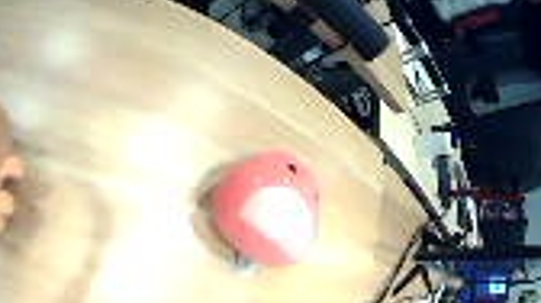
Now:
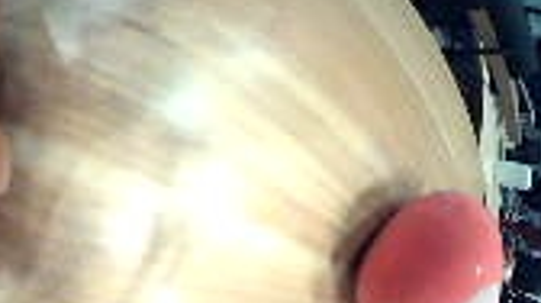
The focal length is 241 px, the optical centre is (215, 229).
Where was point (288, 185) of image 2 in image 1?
[158, 168]
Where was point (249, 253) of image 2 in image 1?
[143, 200]
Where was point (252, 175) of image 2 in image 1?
[138, 165]
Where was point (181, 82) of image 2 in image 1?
[103, 132]
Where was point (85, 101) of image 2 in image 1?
[67, 144]
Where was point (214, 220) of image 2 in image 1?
[123, 186]
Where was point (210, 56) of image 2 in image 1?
[114, 120]
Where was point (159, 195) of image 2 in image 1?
[98, 177]
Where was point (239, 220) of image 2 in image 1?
[135, 185]
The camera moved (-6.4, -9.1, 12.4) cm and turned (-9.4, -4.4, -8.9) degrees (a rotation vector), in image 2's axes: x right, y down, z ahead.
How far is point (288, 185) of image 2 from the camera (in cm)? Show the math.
Match in image 1: (158, 168)
Lens distortion: small
With the camera's turn undone = (158, 168) rotated by (9.4, 4.4, 8.9) degrees = (188, 118)
Disparity in x = 188 - 288 = -100 px
Pixels from centre = 188 - 215 = -27 px
Depth = (focal length · move right - pixels from centre · move ahead) / disparity = (241 · (-6.4) - (-27) · 12.4) / (-100) = (-1542.4 - (-334.8)) / (-100) = -1207.6 / (-100) = 12.1 cm
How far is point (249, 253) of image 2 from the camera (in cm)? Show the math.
Match in image 1: (143, 200)
Lens distortion: small
With the camera's turn undone = (143, 200) rotated by (9.4, 4.4, 8.9) degrees = (169, 150)
Disparity in y = 150 - 253 = -103 px
Pixels from centre = 150 - 229 = -79 px
Depth = (focal length · move down - pixels from centre · move ahead) / disparity = (241 · (-9.1) - (-79) · 12.4) / (-103) = (-2193.1 - (-979.6)) / (-103) = -1213.5 / (-103) = 11.8 cm
